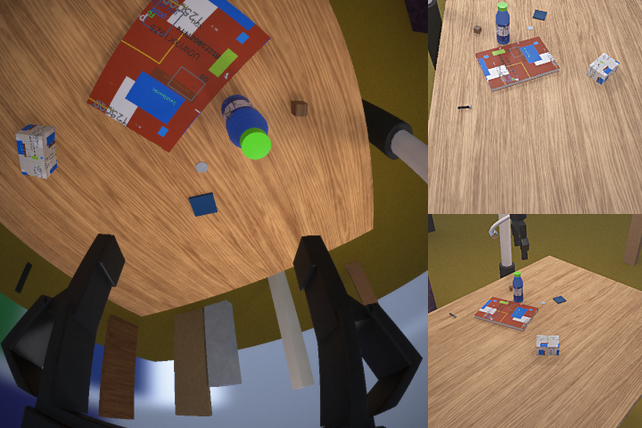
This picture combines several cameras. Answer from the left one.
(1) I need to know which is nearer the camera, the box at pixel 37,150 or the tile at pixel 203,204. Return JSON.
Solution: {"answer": "box"}
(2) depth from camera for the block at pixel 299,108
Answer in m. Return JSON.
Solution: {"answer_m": 0.295}
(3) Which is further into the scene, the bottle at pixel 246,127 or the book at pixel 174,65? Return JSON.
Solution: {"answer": "book"}
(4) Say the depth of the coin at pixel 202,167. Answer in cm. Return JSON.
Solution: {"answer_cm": 38.1}
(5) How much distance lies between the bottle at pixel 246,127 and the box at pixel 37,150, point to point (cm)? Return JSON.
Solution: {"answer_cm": 34.3}
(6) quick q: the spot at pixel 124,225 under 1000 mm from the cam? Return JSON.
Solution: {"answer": true}
